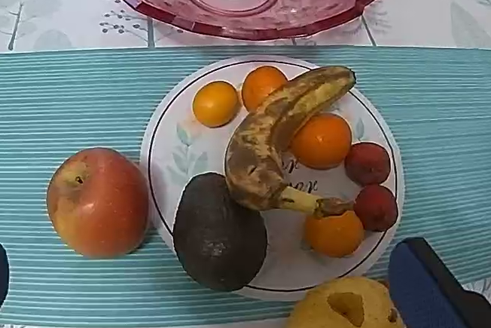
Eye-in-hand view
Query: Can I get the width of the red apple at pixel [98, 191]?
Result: About 2.4 inches.
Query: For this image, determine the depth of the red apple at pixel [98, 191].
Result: About 10.4 inches.
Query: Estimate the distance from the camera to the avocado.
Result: About 10.1 inches.
